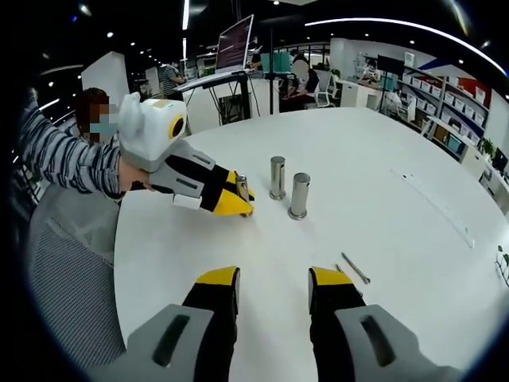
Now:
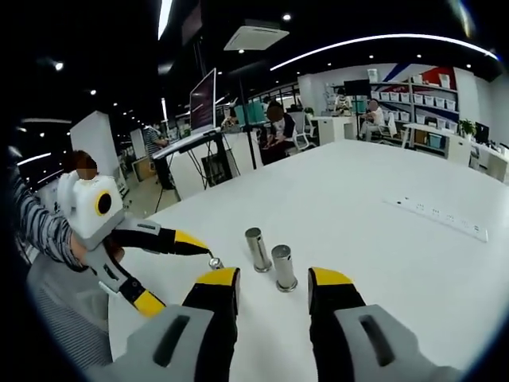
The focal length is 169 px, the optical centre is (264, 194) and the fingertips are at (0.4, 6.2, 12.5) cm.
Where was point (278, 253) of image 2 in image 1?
[300, 178]
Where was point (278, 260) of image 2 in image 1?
[299, 185]
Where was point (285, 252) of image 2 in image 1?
[305, 179]
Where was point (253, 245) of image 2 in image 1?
[275, 172]
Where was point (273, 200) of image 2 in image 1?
[291, 142]
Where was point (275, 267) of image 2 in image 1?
[292, 193]
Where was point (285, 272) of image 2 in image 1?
[298, 201]
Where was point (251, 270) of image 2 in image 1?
[266, 197]
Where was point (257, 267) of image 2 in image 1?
[272, 195]
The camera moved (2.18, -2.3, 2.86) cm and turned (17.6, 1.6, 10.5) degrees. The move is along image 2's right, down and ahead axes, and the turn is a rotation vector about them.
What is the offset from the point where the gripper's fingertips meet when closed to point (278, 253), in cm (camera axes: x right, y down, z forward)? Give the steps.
In image 1: (300, 178)
Lens distortion: too large to triangulate
Estimated depth ≈ 15.7 cm
Right of the camera ≈ 1.4 cm
Down from the camera ≈ 5.7 cm
From the fingertips = (right, down, depth) - fingertips = (1.4, 5.7, 15.7) - (0.4, 6.2, 12.5) = (1.0, -0.5, 3.2) cm
Would closing now pinch that exact spot? no
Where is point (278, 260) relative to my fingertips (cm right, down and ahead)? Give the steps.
In image 1: (299, 185)
Lens distortion: too large to triangulate
Estimated depth ≈ 15.4 cm
Right of the camera ≈ 1.4 cm
Down from the camera ≈ 6.4 cm
From the fingertips = (right, down, depth) - fingertips = (1.4, 6.4, 15.4) - (0.4, 6.2, 12.5) = (1.0, 0.2, 2.9) cm
Would closing now pinch that exact spot? no
